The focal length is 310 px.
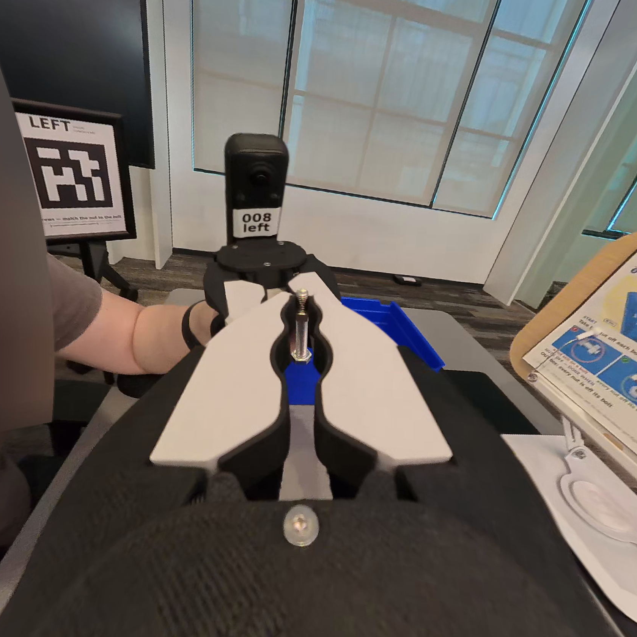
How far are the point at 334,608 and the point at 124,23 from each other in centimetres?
155.9

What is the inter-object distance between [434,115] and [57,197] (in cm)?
297.1

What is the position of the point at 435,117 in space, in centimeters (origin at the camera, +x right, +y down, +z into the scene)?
(101.6, -176.5, 269.5)

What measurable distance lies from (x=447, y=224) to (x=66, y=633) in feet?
11.49

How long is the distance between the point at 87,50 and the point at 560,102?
350.0cm

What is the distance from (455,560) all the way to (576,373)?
45.4 cm

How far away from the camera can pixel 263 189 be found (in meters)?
0.23

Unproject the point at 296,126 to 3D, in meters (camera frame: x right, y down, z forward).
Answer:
(-0.192, -1.630, 2.545)

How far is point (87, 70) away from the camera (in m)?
1.03

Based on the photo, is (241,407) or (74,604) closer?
(74,604)

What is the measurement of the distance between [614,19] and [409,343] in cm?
370.8

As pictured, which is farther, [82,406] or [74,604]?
[82,406]

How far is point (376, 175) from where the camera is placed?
9.364 ft

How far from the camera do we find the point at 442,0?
2306 mm

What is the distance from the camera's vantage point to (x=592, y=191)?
281.6cm

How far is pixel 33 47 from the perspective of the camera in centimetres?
97.3

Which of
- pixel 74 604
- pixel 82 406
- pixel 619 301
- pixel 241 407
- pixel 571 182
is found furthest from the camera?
pixel 571 182

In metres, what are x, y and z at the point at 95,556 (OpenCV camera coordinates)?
(-0.036, 0.039, 0.049)

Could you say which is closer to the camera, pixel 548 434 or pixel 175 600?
pixel 175 600

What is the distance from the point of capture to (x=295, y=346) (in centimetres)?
15.3

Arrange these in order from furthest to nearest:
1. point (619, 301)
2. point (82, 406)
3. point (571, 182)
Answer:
point (571, 182)
point (82, 406)
point (619, 301)

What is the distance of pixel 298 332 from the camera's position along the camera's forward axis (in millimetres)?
144

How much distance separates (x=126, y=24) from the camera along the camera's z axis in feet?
3.26
